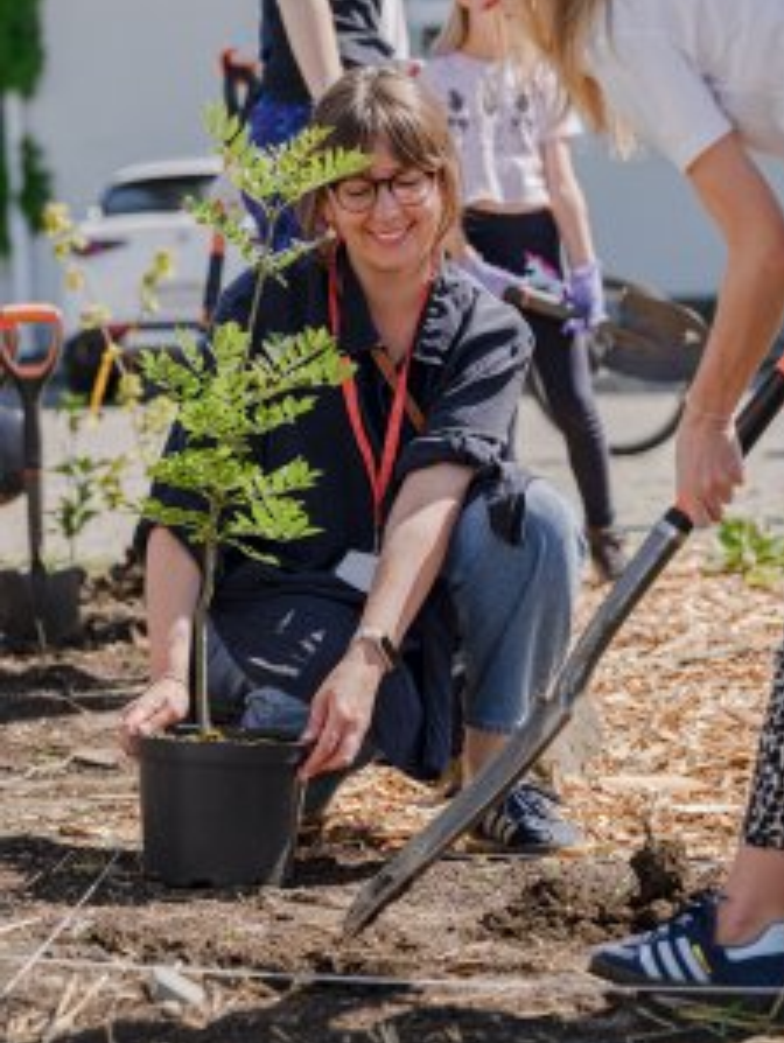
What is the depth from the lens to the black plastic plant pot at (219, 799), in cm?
450.4
